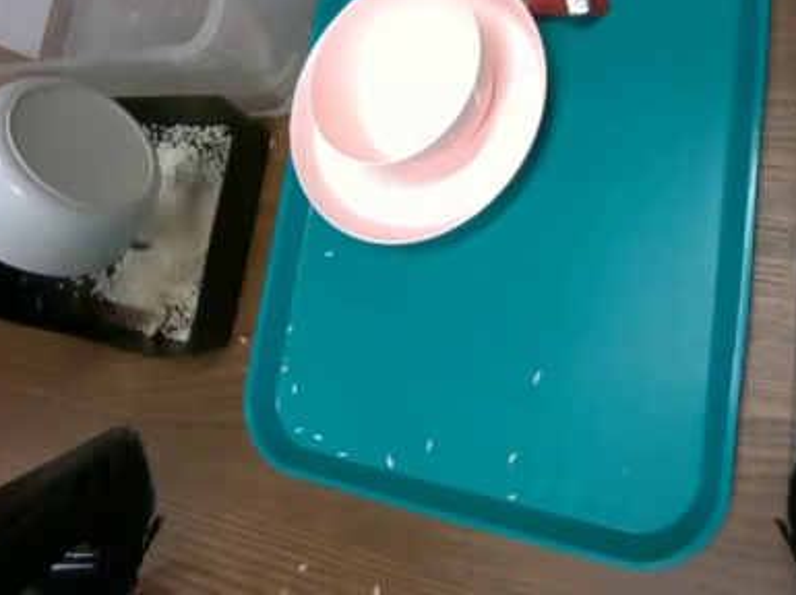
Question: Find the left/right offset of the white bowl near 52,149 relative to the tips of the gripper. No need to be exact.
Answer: 9 in left

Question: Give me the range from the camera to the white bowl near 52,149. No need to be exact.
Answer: 14 in

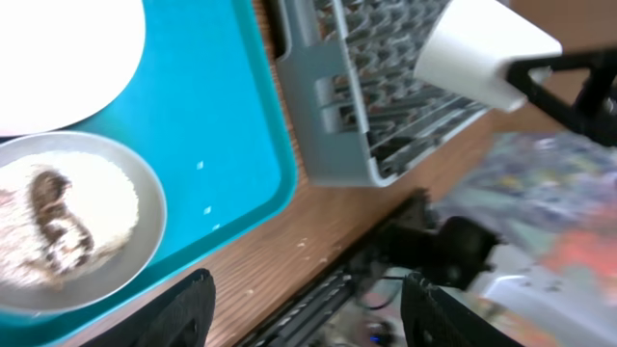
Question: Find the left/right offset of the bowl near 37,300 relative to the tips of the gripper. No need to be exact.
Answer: 7 in left

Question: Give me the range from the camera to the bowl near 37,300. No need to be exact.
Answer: 8 in

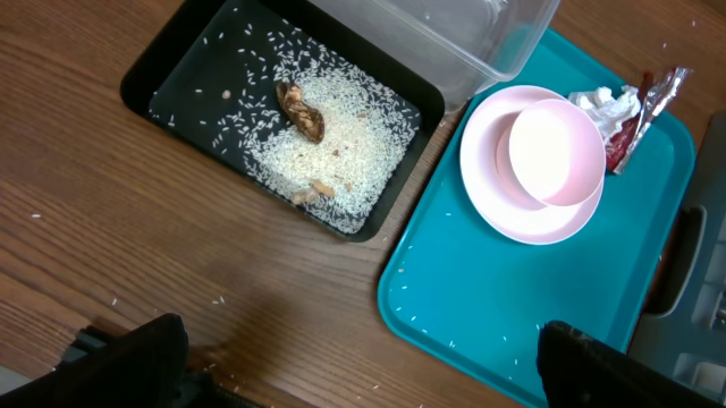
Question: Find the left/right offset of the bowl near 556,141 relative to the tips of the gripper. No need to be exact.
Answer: 9 in right

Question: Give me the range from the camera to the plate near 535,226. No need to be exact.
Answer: 17 in

